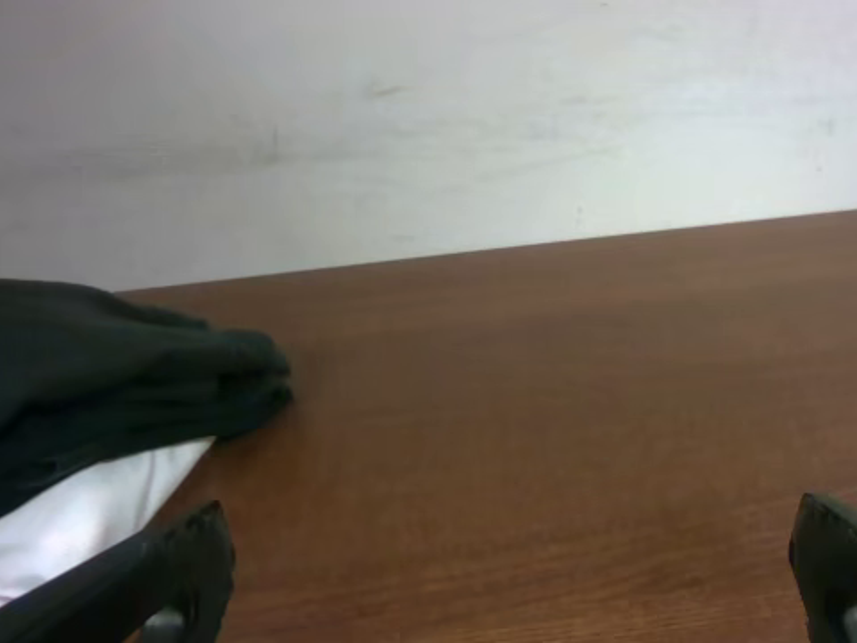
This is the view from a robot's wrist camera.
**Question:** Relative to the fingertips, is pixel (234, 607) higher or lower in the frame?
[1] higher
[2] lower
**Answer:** [2] lower

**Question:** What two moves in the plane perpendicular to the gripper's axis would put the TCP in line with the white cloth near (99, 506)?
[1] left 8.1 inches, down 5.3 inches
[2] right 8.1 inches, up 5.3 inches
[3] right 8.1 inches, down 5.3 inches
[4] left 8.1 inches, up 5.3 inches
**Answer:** [1] left 8.1 inches, down 5.3 inches

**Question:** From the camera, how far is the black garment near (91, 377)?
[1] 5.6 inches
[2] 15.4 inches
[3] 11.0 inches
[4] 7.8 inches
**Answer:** [3] 11.0 inches

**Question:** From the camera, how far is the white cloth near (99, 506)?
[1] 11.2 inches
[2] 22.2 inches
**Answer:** [1] 11.2 inches

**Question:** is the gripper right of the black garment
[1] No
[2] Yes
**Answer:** [2] Yes

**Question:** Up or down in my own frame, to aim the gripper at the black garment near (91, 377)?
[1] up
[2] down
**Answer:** [2] down

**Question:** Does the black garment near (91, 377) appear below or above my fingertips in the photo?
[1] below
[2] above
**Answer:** [2] above

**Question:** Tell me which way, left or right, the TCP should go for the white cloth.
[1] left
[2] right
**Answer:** [1] left

